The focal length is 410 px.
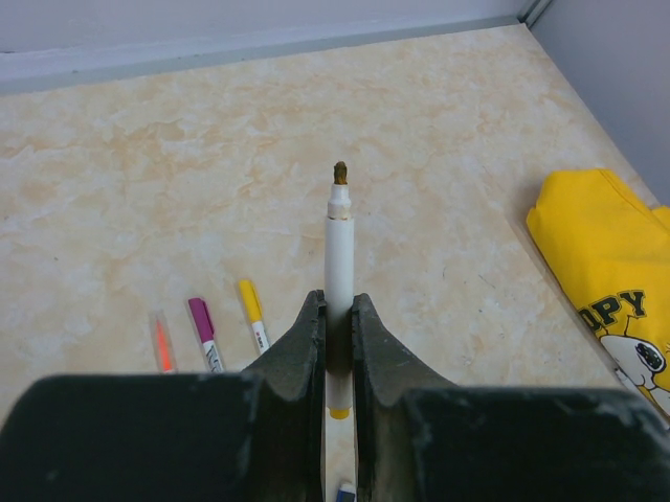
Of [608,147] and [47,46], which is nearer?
[47,46]

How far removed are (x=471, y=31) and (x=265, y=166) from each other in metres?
0.449

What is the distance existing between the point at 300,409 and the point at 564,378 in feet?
1.584

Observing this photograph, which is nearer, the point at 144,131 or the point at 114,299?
the point at 114,299

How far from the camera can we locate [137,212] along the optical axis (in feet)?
1.291

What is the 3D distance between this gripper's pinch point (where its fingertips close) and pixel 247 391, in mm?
109

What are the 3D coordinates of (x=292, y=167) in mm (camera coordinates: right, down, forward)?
(-54, -95, 463)

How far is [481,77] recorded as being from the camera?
622 mm

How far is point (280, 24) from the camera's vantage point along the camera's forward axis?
0.530 m

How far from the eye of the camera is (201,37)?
0.494 metres

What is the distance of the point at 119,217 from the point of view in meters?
0.387

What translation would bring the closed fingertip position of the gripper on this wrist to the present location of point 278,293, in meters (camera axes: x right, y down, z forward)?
(-0.061, 0.022, 0.253)

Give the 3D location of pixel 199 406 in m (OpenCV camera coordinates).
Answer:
(-0.012, 0.013, 0.033)

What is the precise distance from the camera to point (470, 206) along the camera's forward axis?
51.4 centimetres

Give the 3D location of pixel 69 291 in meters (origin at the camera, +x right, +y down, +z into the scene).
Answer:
(-0.234, 0.034, 0.350)

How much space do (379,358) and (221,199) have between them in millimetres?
368

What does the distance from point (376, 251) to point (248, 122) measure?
0.209 m

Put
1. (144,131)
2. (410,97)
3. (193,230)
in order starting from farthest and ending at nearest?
1. (410,97)
2. (144,131)
3. (193,230)

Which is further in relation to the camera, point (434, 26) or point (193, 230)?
point (434, 26)

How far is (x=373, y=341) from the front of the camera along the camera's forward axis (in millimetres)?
99

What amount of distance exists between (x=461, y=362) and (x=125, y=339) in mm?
323

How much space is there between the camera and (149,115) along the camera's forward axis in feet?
1.438

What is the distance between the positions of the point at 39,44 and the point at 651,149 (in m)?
0.835

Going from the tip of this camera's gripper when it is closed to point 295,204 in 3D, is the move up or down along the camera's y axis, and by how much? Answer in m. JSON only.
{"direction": "up", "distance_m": 0.070}

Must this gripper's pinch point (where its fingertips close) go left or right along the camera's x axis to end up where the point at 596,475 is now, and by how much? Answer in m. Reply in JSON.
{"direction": "right", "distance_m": 0.018}

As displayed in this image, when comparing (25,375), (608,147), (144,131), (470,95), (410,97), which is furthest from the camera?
(608,147)

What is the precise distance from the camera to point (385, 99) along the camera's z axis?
1.791 feet
